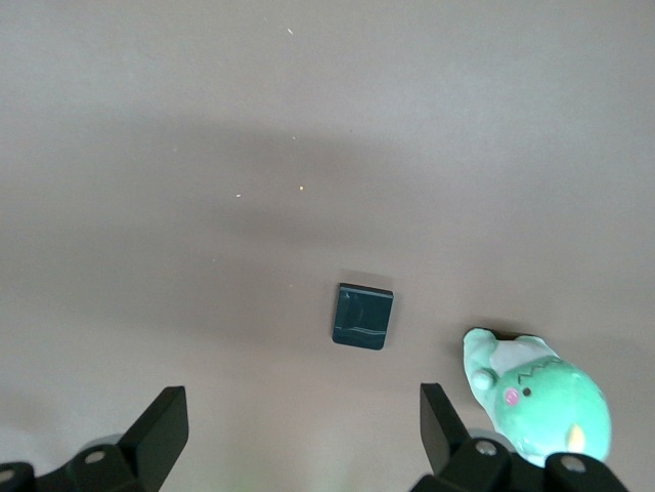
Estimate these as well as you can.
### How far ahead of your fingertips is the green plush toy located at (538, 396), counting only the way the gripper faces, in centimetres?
19.4 centimetres.

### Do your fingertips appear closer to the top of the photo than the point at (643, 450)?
Yes.

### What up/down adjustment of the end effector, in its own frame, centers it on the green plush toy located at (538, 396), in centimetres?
Down by 10.4 centimetres.

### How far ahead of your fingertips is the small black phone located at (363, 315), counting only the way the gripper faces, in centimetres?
35.7 centimetres.

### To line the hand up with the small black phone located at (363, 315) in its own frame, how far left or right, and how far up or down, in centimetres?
Right by 5.9 centimetres and down by 7.2 centimetres.

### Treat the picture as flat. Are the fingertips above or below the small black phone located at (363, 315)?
Below.

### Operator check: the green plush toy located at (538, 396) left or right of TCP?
Right.

